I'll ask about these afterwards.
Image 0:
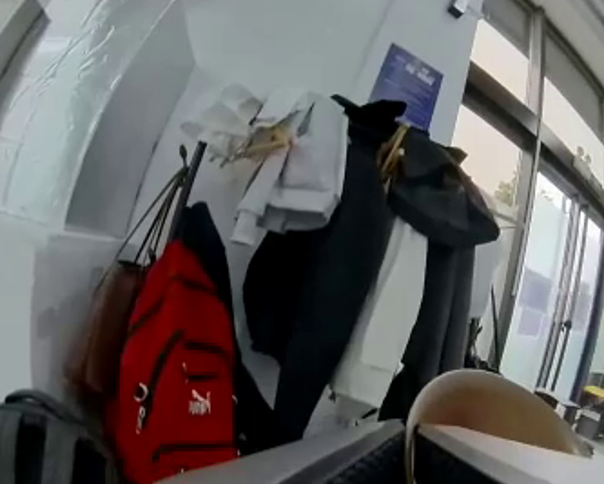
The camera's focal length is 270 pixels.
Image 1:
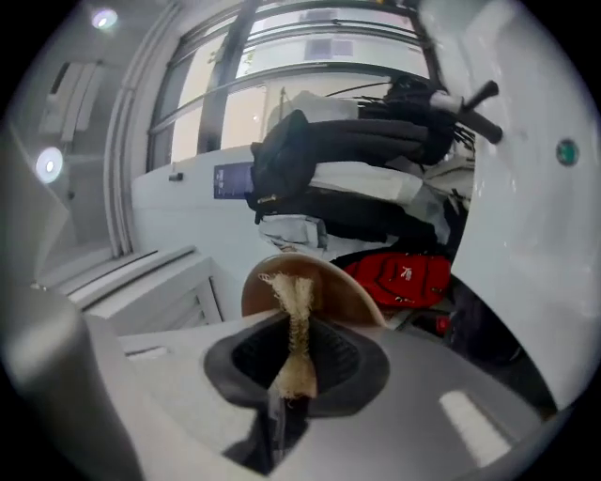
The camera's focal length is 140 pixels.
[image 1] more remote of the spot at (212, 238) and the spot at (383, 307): the spot at (212, 238)
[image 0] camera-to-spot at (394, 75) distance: 115.9 centimetres
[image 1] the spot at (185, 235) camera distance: 145.2 centimetres
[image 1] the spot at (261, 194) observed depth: 65.4 centimetres
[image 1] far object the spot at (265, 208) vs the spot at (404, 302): the spot at (265, 208)
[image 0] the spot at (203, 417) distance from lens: 53.3 centimetres
